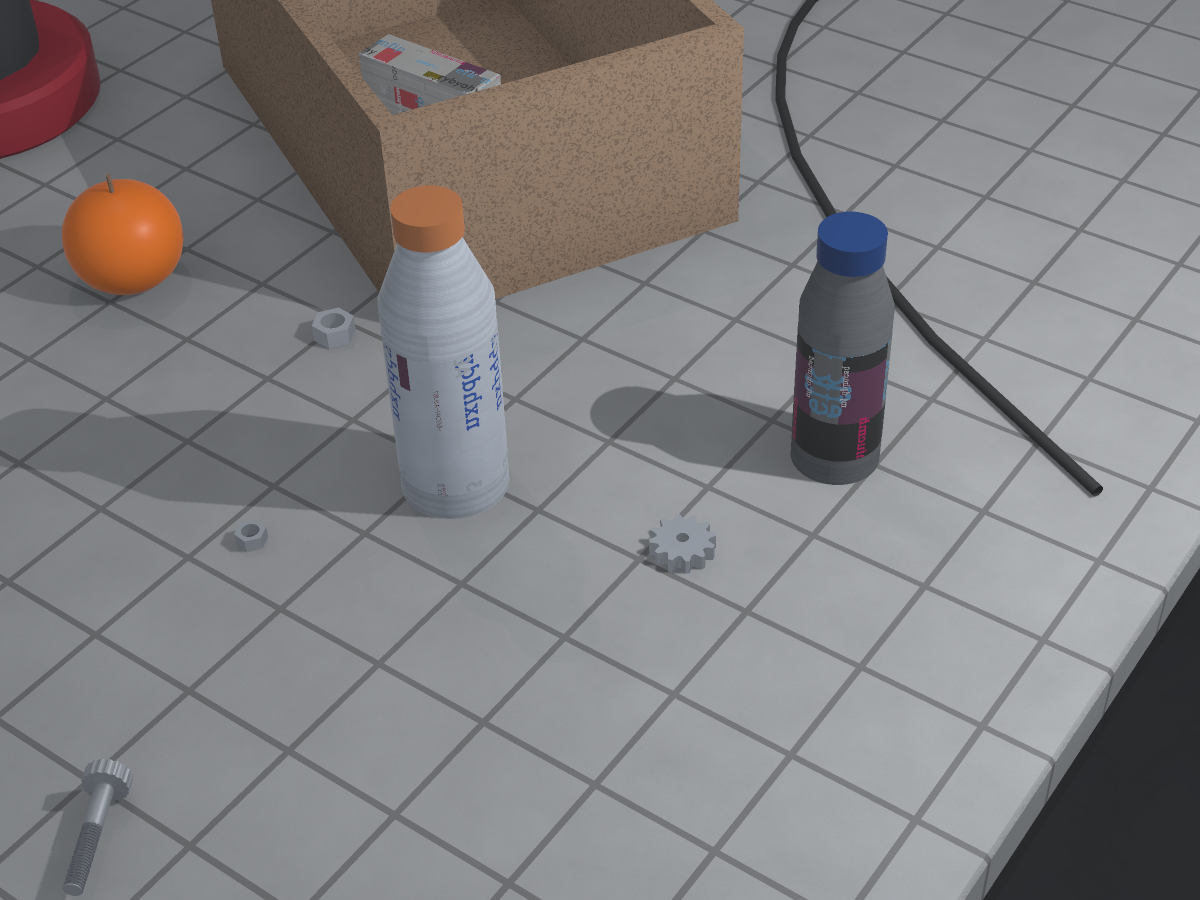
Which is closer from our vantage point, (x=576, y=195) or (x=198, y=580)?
(x=198, y=580)

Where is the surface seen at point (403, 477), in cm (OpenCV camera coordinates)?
(-9.1, 1.3, 86.5)

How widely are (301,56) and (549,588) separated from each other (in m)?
0.34

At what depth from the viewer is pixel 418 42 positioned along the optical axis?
1.18 meters

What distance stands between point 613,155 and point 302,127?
185 mm

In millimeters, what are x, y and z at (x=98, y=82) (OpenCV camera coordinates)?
(-308, -226, 1146)

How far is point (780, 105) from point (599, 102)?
20.5 cm

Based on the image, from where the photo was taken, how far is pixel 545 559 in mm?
844

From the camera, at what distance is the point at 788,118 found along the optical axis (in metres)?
1.10

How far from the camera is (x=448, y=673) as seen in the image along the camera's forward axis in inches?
31.30

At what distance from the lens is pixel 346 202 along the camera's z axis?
99.5 centimetres

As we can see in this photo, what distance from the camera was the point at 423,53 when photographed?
1.04 m

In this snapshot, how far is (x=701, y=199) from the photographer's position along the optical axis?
3.319 feet

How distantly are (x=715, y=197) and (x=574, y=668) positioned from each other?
32.7 cm

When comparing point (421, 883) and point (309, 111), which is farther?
point (309, 111)

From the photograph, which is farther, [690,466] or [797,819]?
[690,466]

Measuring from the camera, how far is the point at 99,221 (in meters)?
0.96
